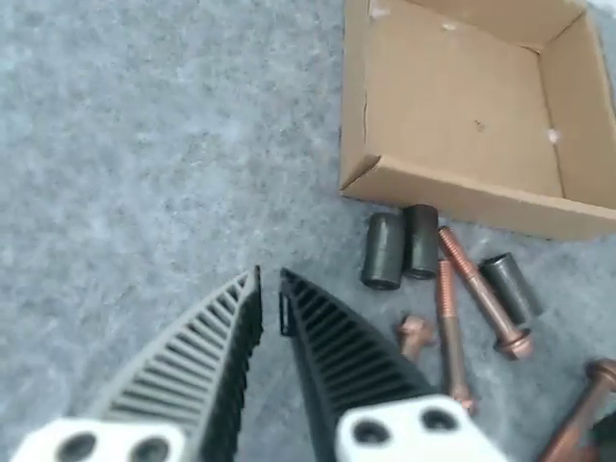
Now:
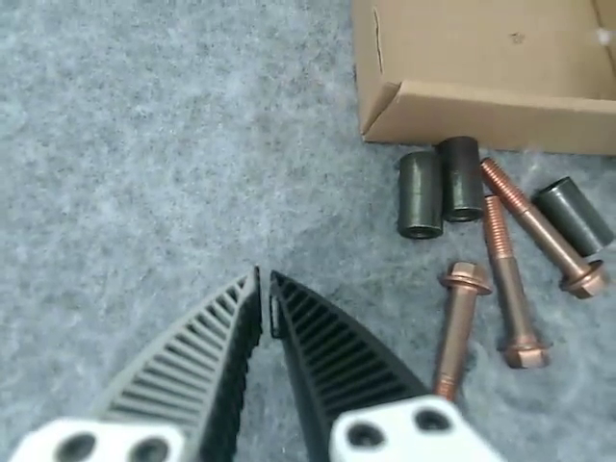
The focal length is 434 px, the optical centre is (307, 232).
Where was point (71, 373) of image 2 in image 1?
[42, 377]
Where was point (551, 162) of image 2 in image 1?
[497, 237]
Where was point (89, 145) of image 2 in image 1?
[89, 163]
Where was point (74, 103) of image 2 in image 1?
[80, 122]
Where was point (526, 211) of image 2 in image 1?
[472, 277]
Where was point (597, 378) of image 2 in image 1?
[516, 432]
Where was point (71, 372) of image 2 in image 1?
[42, 375]
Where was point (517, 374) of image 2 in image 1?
hidden
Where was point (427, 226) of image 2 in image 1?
[387, 280]
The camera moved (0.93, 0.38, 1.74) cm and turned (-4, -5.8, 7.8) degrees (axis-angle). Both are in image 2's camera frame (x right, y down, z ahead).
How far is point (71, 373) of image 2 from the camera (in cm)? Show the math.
In image 1: (42, 377)
Lens distortion: small
Corrected for the turn = (42, 377) rotated by (4, 5.8, -7.8) degrees = (122, 367)
Disparity in x = 122 - 71 = 51 px
Pixels from centre = 122 - 307 = -185 px
Depth = (focal length · move right - pixels from centre · move ahead) / disparity = (434 · 0.93 - (-185) · 1.74) / 51 = (403.62 - (-321.9)) / 51 = 725.52 / 51 = 14.2 cm
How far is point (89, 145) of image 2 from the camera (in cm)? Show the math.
In image 1: (89, 163)
Lens distortion: small
Corrected for the turn = (89, 163) rotated by (4, 5.8, -7.8) degrees = (130, 162)
Disparity in x = 130 - 89 = 41 px
Pixels from centre = 130 - 307 = -177 px
Depth = (focal length · move right - pixels from centre · move ahead) / disparity = (434 · 0.93 - (-177) · 1.74) / 41 = (403.62 - (-307.98)) / 41 = 711.6 / 41 = 17.4 cm
